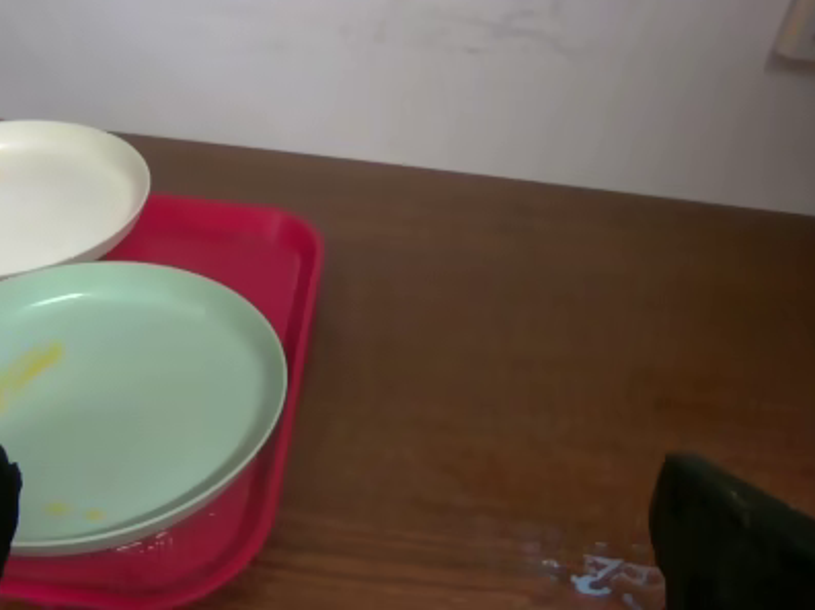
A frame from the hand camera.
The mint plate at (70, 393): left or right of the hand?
left
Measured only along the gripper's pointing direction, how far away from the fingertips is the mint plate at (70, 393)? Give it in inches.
approx. 7.7 inches
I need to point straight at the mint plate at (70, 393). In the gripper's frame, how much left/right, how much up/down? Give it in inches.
left: 5.1 inches, then down: 5.3 inches
